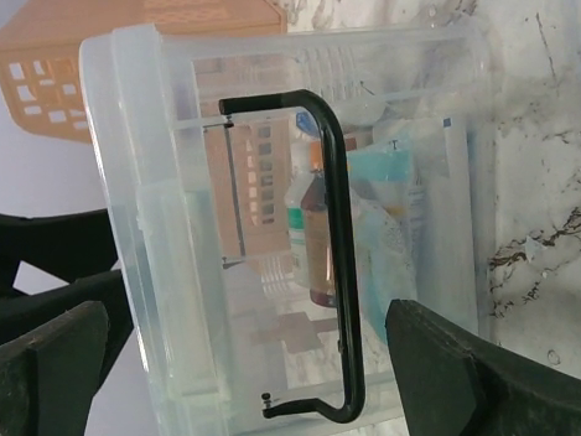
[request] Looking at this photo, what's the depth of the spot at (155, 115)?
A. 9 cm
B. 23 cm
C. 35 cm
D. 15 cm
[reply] D.
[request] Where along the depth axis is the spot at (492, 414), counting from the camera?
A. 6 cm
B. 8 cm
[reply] B.
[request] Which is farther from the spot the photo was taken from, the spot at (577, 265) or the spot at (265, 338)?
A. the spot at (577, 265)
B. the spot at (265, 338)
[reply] B.
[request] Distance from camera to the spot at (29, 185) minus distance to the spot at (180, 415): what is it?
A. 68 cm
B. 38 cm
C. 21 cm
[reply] A.
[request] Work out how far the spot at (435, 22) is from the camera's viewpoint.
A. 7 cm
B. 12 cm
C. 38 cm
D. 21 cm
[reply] D.
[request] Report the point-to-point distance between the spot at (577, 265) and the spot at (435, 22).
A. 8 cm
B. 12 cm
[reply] B.
